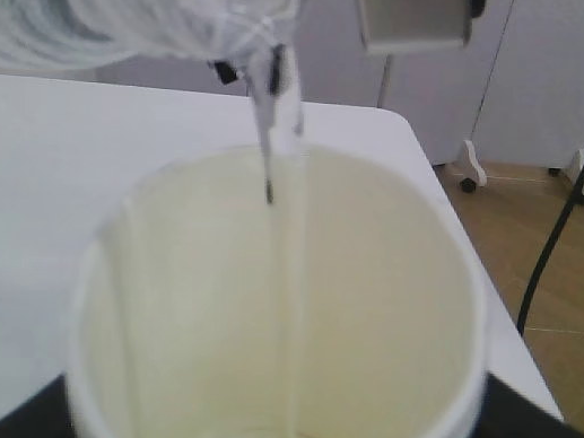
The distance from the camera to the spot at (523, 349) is 0.26 meters.
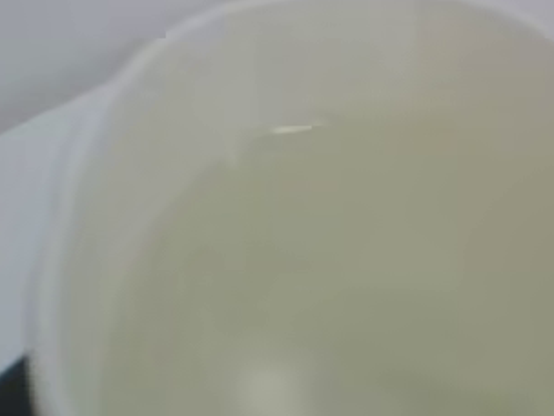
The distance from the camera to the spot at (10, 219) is 0.33 meters.
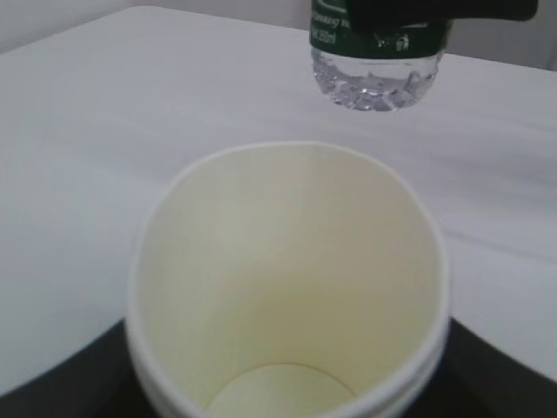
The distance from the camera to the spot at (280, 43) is 0.50 meters.
